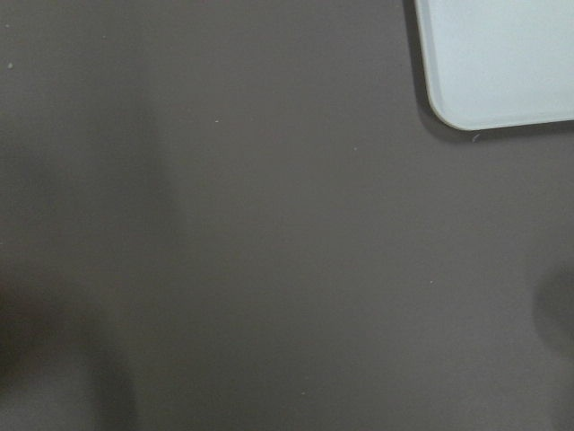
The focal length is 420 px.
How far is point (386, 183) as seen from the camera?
1.116ft

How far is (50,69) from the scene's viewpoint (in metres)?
0.326

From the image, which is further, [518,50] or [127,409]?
[518,50]

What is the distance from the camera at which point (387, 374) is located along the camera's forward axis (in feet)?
1.100

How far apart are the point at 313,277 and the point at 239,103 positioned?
0.150 metres

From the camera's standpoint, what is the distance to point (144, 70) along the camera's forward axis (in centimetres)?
32.9

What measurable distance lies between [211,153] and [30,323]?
0.626 ft

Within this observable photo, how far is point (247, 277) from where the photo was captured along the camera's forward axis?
330 millimetres

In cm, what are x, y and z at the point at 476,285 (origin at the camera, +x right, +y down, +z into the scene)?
(15.4, 5.5, 34.0)

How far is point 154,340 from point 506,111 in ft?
1.111

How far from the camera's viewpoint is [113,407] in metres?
0.322

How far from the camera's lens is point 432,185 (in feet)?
1.115

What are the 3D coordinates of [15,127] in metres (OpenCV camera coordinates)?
(-0.212, -0.071, 0.323)

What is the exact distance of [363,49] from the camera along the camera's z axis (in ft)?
1.114

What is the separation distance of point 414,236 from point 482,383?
0.132 m

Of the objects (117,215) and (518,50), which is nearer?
(117,215)

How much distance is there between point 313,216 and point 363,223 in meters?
0.041

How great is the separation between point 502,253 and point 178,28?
12.52 inches

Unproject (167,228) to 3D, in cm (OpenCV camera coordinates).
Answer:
(-9.4, 0.8, 32.7)

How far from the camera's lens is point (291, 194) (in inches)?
13.21

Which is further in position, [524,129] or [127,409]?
[524,129]
